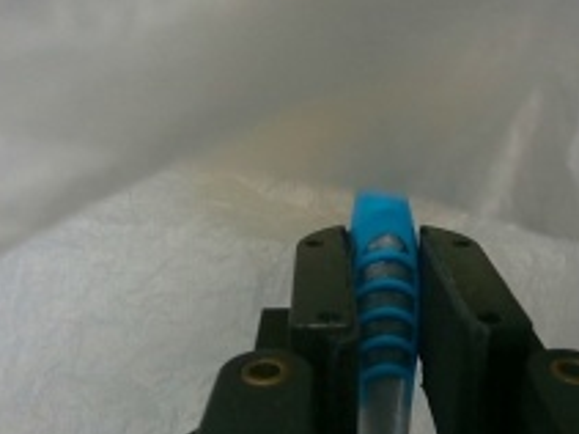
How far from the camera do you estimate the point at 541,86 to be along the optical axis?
0.209 m

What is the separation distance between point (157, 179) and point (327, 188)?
0.055 metres

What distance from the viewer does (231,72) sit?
0.205 metres

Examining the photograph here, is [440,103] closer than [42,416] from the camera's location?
No

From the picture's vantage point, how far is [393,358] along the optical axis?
90mm

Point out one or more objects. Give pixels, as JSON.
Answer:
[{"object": "clear shaft", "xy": [385, 320]}]

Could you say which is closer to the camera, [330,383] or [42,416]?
[330,383]

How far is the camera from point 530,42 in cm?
21.4

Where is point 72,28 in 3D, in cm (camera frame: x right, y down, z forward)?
(-7.1, -6.2, 20.5)

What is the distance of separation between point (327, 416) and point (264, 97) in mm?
148

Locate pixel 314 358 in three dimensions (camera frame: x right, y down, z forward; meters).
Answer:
(0.003, 0.018, 0.074)

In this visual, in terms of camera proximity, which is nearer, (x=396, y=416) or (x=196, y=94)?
(x=396, y=416)

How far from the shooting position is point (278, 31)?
207 millimetres

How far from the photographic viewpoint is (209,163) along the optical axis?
0.199 m

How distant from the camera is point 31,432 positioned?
6.28 inches

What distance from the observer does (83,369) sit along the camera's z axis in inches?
6.60

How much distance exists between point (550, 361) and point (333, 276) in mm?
32

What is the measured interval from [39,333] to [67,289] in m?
0.014
